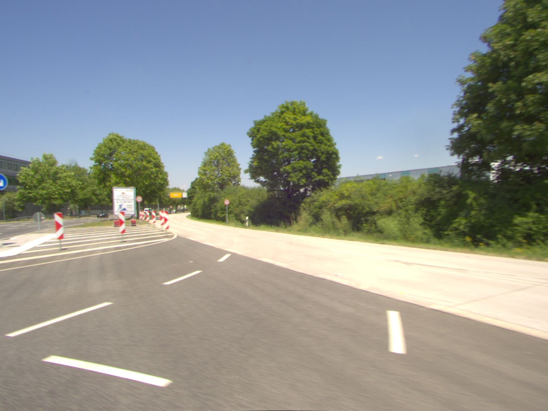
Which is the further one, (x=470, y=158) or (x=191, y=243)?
(x=470, y=158)

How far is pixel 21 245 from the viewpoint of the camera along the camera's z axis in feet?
45.9

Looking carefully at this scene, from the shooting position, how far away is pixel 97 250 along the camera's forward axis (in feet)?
42.5

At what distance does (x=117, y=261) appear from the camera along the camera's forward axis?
10211 millimetres

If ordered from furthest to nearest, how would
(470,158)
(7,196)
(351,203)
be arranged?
(7,196) → (351,203) → (470,158)

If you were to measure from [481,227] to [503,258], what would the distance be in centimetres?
404

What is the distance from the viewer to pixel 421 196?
1732cm

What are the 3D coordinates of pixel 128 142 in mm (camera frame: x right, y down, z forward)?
(-23287, -9700, 54446)

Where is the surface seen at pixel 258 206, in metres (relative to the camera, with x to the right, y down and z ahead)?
(-1.74, 0.13, 38.65)

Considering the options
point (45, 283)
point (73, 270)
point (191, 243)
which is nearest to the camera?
point (45, 283)

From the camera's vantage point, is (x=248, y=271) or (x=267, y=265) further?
(x=267, y=265)

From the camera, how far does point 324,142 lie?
29.8 meters

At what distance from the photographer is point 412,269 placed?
864 centimetres

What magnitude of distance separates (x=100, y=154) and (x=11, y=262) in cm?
4683

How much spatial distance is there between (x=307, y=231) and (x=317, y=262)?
44.9 ft

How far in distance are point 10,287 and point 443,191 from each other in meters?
16.8

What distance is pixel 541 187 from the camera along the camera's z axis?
13365 millimetres

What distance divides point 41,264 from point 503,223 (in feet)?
55.1

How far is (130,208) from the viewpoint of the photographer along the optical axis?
34.1 metres

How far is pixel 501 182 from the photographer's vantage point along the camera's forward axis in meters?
15.3

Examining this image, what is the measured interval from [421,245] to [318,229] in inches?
443

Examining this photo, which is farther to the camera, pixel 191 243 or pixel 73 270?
pixel 191 243

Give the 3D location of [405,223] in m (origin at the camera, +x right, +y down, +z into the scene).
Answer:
(6.97, 0.91, 17.76)
